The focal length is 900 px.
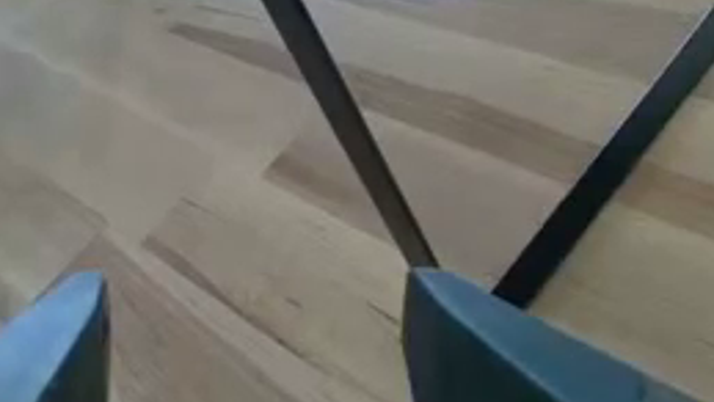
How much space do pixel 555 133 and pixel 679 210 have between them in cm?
4.8

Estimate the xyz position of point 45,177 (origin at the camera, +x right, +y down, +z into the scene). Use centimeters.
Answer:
(-13.7, -1.0, 37.9)

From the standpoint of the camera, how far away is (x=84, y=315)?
8.6 centimetres

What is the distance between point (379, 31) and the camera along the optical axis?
1.198 feet

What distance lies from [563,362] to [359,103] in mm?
264

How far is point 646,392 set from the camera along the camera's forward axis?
0.081m

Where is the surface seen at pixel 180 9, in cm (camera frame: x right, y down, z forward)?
(-8.6, -9.3, 42.5)

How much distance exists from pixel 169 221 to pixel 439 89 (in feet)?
0.366

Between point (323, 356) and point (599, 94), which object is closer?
point (323, 356)

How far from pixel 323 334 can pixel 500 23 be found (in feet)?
0.456

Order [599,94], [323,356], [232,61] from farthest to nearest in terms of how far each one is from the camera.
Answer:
1. [232,61]
2. [599,94]
3. [323,356]

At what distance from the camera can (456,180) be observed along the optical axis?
30.7 centimetres

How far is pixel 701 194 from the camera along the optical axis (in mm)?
276

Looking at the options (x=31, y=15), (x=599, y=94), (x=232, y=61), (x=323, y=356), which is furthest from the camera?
(x=31, y=15)

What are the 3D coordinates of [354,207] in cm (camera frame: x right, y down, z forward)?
(-0.2, 0.2, 31.3)

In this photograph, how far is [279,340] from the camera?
28.8 centimetres

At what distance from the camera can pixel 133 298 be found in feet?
1.046

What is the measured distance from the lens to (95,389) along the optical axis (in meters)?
0.089

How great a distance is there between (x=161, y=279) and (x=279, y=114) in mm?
82

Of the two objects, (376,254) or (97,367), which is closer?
(97,367)

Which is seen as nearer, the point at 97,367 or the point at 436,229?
the point at 97,367

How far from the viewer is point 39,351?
78mm

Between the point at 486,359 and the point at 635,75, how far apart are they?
241mm
